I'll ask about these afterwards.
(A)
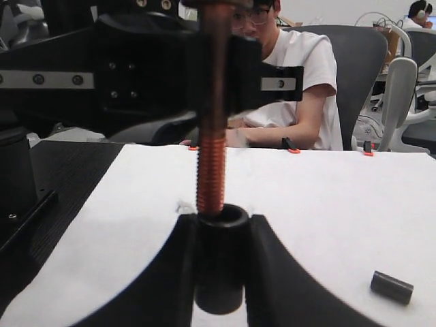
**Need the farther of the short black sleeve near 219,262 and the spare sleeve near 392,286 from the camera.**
The spare sleeve.

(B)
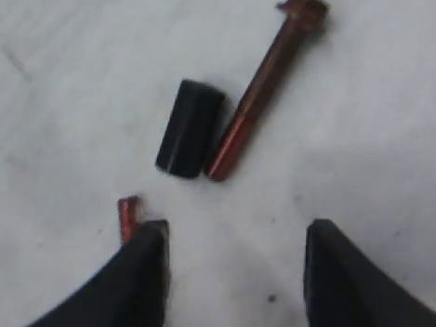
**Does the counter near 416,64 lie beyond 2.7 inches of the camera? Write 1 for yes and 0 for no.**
1

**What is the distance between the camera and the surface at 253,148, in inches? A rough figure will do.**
~7 inches.

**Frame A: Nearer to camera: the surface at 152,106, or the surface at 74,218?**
The surface at 152,106.

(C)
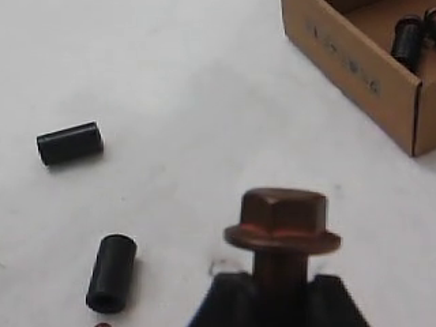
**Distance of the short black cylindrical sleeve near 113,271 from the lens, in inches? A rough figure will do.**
~12 inches.

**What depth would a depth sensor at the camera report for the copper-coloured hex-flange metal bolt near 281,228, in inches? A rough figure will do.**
~4 inches.

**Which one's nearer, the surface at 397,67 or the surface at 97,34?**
The surface at 397,67.

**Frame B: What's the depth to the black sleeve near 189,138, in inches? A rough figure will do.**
~7 inches.

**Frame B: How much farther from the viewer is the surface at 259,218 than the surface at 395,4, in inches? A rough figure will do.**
~1 inch.

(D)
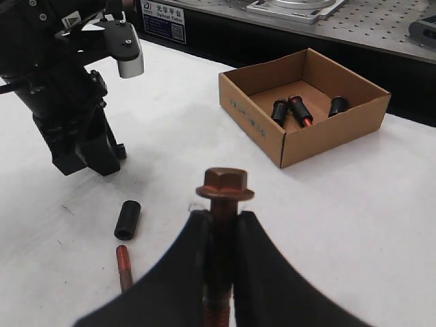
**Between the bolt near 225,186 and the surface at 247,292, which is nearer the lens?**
The surface at 247,292.

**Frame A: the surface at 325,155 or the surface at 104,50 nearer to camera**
The surface at 104,50.

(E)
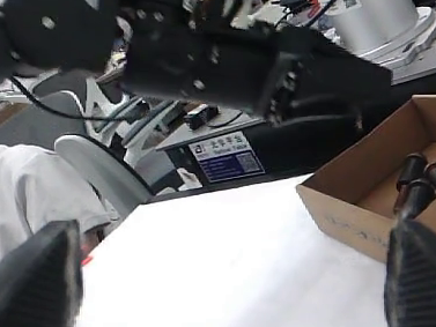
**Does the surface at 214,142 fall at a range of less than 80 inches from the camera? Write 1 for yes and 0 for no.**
1

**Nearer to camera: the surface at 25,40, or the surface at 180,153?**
The surface at 25,40.

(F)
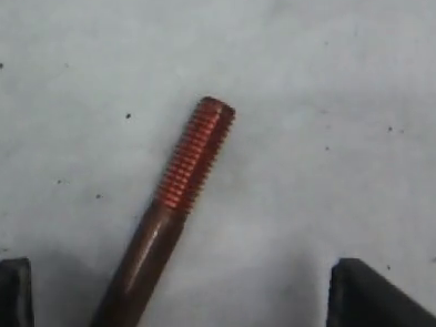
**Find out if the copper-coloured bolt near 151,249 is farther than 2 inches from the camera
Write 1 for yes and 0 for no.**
1

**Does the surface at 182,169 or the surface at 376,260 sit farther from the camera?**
The surface at 376,260.

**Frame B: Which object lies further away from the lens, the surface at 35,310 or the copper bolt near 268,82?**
The surface at 35,310.

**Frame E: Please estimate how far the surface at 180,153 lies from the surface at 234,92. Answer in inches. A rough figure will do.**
~19 inches.

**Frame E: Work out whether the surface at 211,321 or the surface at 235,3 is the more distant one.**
The surface at 211,321.

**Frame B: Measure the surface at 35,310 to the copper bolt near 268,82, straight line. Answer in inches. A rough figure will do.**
~6 inches.

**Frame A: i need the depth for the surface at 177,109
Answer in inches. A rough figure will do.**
~4 inches.

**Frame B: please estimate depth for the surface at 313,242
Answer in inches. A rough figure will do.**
~4 inches.

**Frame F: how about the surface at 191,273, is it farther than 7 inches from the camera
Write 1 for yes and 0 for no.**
0

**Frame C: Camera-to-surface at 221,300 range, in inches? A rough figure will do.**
~4 inches.

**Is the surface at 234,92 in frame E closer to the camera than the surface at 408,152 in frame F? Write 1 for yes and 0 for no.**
0

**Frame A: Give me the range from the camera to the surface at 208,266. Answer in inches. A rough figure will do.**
~4 inches.

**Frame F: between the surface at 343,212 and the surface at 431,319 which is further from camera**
The surface at 343,212.

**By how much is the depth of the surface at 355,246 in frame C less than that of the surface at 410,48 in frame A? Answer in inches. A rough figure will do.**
52 inches.

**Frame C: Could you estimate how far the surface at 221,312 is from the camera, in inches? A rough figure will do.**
~4 inches.

